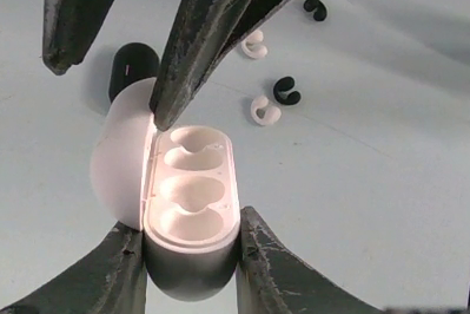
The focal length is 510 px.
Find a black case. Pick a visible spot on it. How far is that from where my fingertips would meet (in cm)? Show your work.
Where the fingertips would meet: pixel (196, 220), depth ≈ 14.9 cm
Black case: pixel (132, 61), depth ≈ 42.4 cm
Ahead = object depth - fingertip depth = 42.4 - 14.9 = 27.5 cm
Right of the fingertips ≈ -5.6 cm
Down from the fingertips ≈ -9.7 cm
Straight-line distance = sqrt(ahead^2 + right^2 + down^2) = sqrt(27.5^2 + (-5.6)^2 + (-9.7)^2) = 29.7 cm
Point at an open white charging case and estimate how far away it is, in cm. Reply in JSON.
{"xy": [191, 196], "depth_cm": 12.4}
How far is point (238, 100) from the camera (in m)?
0.458
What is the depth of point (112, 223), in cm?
39.3
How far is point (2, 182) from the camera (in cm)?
38.8
